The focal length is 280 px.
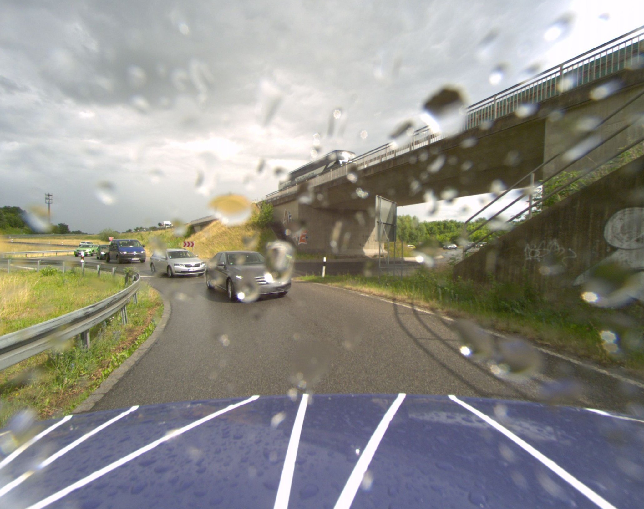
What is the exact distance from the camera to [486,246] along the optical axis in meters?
9.08

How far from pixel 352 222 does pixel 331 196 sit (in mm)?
7693

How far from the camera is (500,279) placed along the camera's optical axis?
753 centimetres

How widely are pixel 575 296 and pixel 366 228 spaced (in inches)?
1075

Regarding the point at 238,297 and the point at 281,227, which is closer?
the point at 238,297

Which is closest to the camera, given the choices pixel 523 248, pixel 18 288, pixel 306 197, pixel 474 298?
pixel 523 248

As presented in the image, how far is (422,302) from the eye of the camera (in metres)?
7.98

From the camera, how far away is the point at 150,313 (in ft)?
24.4

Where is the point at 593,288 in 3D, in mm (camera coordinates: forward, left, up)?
(5720, -5124, -640)

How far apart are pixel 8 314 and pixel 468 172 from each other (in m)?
18.5

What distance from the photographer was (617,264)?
536 centimetres

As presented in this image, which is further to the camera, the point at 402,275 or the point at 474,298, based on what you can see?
the point at 402,275

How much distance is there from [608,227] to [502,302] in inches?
94.0

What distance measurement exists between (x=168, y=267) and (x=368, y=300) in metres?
10.7

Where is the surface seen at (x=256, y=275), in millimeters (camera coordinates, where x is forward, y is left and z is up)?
(8254, 1949, -599)

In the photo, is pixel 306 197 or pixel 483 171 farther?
pixel 306 197

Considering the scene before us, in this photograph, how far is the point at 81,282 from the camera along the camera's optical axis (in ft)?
38.0

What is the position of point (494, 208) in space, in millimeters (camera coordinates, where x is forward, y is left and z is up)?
(8037, -4654, 1258)

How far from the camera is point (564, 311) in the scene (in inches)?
229

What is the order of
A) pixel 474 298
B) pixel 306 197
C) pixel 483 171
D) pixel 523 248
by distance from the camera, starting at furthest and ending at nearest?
pixel 306 197 > pixel 483 171 > pixel 474 298 > pixel 523 248

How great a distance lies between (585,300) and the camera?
5.79 metres

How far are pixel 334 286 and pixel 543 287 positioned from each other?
6.64 m

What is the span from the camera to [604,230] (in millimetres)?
5569
